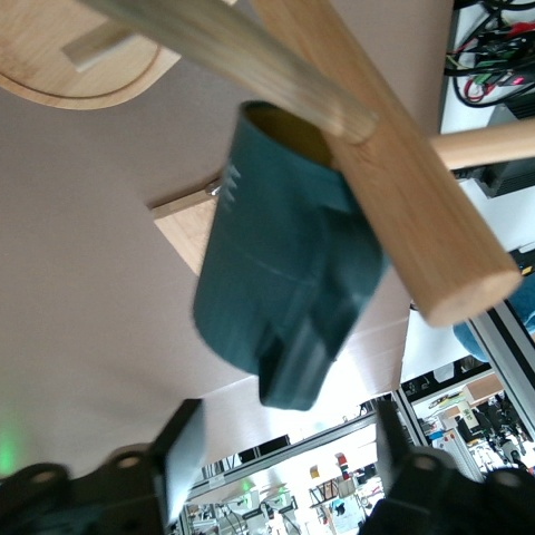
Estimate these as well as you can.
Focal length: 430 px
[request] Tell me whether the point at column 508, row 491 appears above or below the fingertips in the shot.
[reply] below
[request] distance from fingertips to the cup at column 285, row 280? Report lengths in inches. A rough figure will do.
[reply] 3 inches
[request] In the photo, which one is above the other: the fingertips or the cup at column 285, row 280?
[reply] the cup at column 285, row 280
